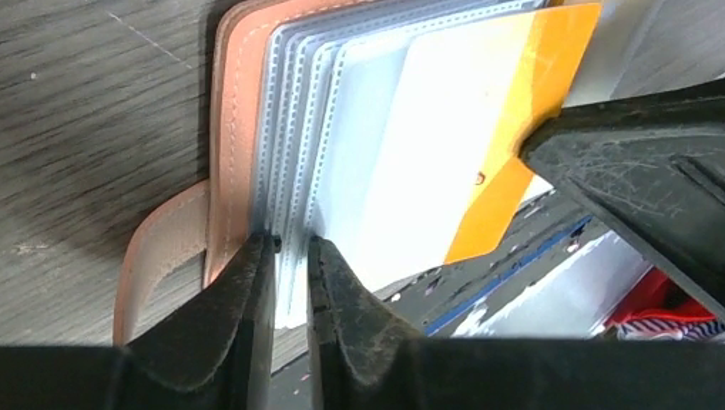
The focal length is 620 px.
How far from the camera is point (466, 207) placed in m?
0.178

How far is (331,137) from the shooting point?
0.126 metres

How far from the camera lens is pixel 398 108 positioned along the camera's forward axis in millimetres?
132

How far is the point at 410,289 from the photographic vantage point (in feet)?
0.864

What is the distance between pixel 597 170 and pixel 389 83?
2.78 inches

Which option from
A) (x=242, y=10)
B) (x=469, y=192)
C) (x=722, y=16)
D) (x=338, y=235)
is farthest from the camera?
(x=722, y=16)

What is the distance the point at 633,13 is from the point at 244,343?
0.155 meters

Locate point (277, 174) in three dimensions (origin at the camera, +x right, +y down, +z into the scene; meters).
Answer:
(-0.018, -0.007, 0.129)

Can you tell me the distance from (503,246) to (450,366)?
287mm

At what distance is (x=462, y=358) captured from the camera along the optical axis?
0.115ft

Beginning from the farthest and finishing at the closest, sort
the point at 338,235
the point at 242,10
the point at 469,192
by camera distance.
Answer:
the point at 469,192 → the point at 338,235 → the point at 242,10

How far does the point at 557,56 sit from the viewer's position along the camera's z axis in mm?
153

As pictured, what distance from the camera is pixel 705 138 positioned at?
157 mm

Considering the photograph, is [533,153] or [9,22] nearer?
[9,22]

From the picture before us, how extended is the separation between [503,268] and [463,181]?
183 mm

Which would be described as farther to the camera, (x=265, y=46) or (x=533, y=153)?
(x=533, y=153)

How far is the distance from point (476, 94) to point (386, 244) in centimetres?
4.7

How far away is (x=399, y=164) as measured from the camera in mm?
146

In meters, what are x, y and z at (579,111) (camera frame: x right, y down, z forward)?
(0.056, -0.025, 0.166)

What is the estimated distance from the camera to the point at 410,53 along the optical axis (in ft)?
0.404

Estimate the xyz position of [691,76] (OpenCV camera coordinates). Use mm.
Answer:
(170, -67, 334)

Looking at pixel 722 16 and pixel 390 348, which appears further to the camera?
pixel 722 16

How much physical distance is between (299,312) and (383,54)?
0.085m
